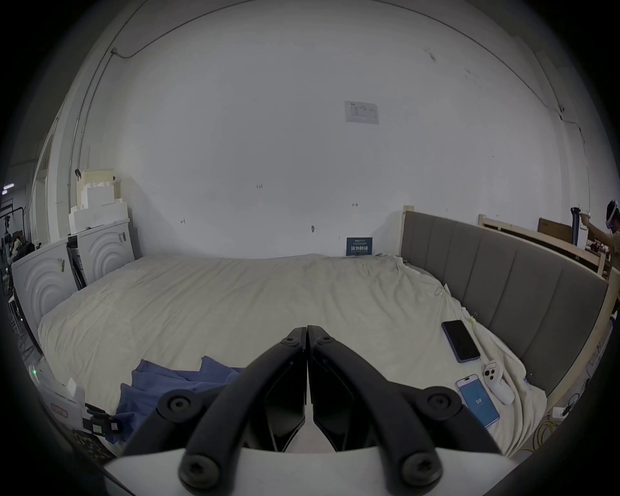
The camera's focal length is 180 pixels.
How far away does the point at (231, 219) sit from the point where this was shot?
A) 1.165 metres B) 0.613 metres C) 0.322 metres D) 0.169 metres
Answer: A) 1.165 metres
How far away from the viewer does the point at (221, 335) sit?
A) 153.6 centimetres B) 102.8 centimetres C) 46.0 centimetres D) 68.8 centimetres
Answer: C) 46.0 centimetres
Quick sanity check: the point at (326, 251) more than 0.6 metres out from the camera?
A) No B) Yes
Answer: B) Yes
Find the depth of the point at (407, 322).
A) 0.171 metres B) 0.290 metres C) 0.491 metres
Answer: C) 0.491 metres
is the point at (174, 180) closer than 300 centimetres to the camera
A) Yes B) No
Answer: A) Yes
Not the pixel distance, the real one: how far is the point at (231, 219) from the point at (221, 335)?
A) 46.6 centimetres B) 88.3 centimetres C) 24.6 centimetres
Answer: B) 88.3 centimetres
